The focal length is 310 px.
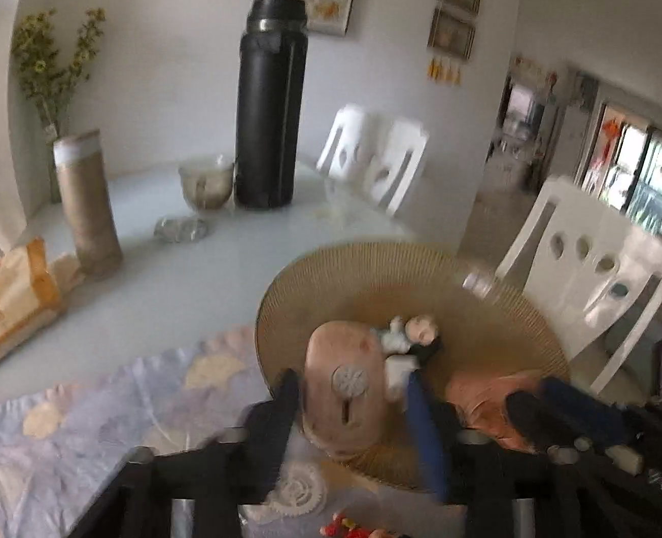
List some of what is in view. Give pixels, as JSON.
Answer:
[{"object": "windows", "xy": [658, 171]}]

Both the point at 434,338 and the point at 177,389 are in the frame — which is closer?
the point at 177,389

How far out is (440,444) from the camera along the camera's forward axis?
6.5cm

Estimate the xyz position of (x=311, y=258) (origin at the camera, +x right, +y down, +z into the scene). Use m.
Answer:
(-0.018, -0.010, 0.289)

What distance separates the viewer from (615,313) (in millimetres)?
421

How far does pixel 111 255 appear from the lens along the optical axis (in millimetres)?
348

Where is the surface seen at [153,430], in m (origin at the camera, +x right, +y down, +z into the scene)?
(-0.144, 0.124, 0.195)

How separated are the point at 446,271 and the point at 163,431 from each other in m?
0.314

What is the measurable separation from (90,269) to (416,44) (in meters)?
1.204

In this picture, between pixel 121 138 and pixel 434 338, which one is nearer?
pixel 434 338

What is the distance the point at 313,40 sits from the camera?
2.555 feet

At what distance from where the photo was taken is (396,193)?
0.676 meters

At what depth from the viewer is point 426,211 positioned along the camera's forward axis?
145.5 centimetres

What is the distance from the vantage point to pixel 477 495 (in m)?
0.046

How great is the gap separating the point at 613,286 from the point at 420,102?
38.30 inches

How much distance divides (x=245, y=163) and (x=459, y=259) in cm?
37.3

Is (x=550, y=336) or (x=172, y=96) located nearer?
(x=550, y=336)

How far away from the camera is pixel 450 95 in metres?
1.119
